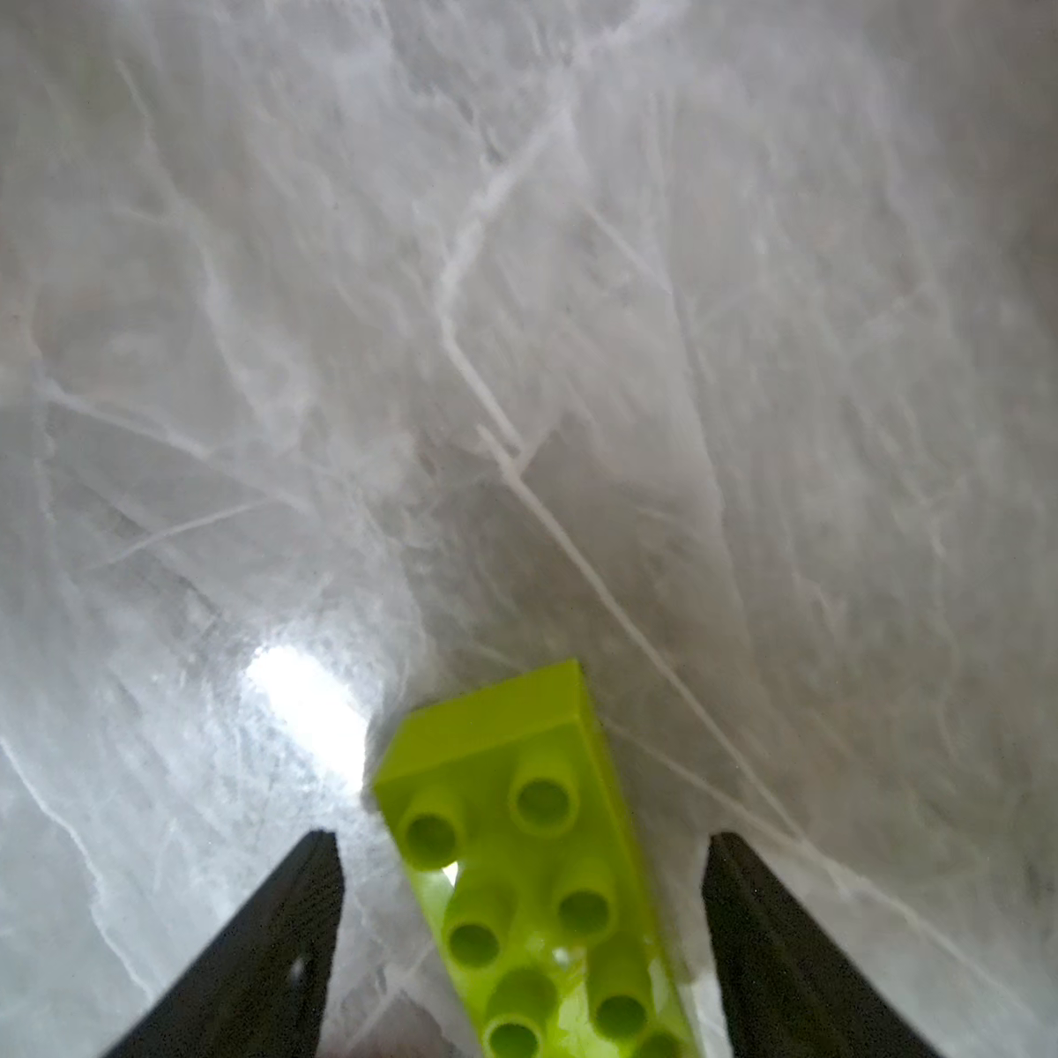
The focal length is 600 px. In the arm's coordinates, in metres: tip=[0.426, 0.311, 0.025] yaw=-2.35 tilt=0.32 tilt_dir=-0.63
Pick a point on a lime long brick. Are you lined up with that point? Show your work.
Lime long brick: pixel (529, 879)
Spot straight below the gripper: (524, 866)
Offset right in the image ≈ 0.001 m
Offset up in the image ≈ 0.007 m, after correcting for the viewing angle (in raw pixels, the point is below the landing spot)
Image right, in the arm's axes = (cos(yaw), sin(yaw)) = (cos(-2.35), sin(-2.35)) = (-0.703, -0.711)
Image up, in the arm's axes = (-sin(yaw), cos(yaw)) = (0.711, -0.703)
Move = offset right × image right + offset up × image up = 0.001 × (-0.703, -0.711) + 0.007 × (0.711, -0.703) = (0.004, -0.006) m
New position = tip + move = (0.426, 0.311) + (0.004, -0.006) = (0.430, 0.305) m
Length of the move = √(0.004² + (-0.006)²) = 0.007 m
Lined up (within 0.02 m)? 0.007 < 0.02, so yes
